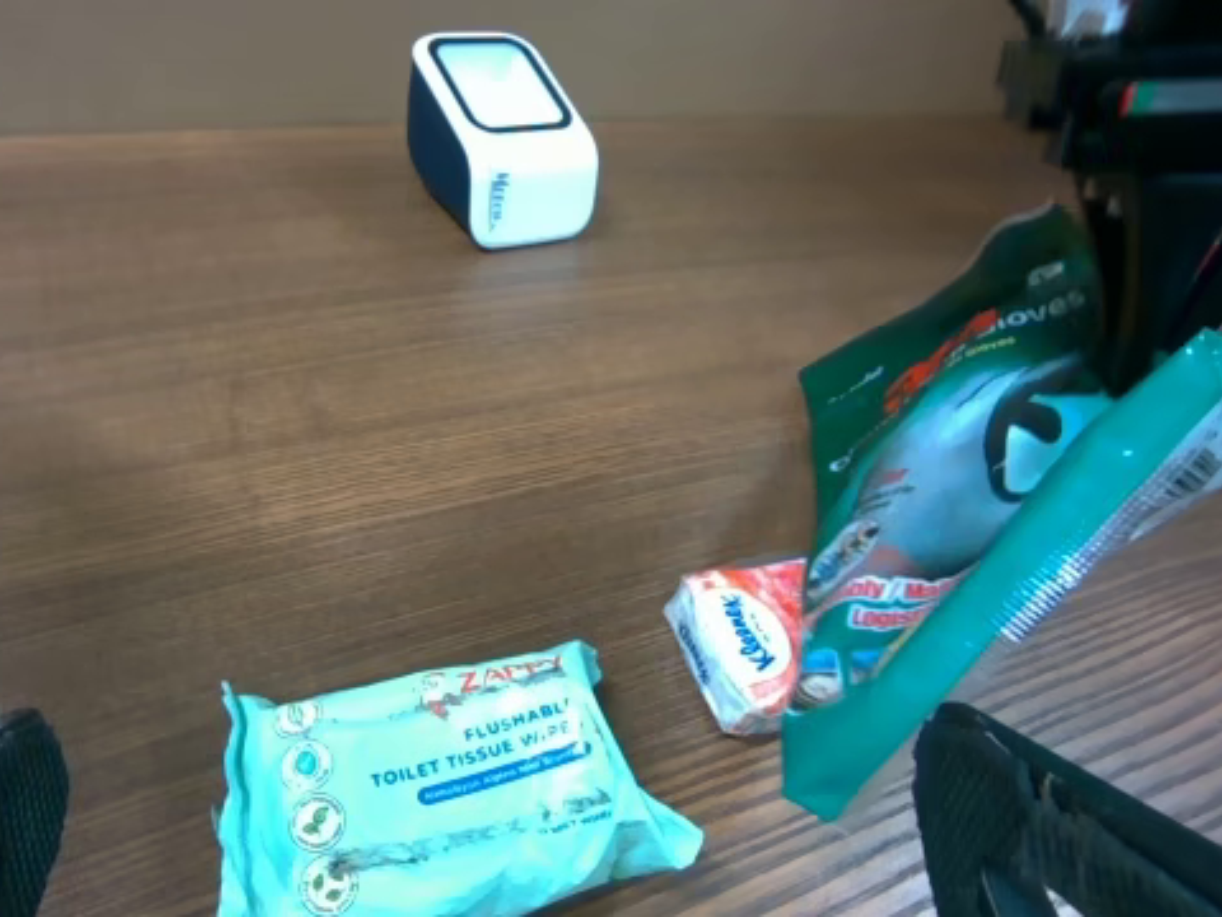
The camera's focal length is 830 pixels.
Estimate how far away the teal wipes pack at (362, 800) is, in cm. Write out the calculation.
Physical size ≈ 11.0 cm
Edge pixels: (218, 819), (627, 768)
Apparent size = sqrt((627 - 218)^2 + (819 - 768)^2) = 412 px
Distance from the camera = focal length * physical size / apparent size = 830 * 11.0 / 412 = 22.2 cm
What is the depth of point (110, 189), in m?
0.494
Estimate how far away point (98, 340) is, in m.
0.389
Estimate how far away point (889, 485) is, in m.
0.269
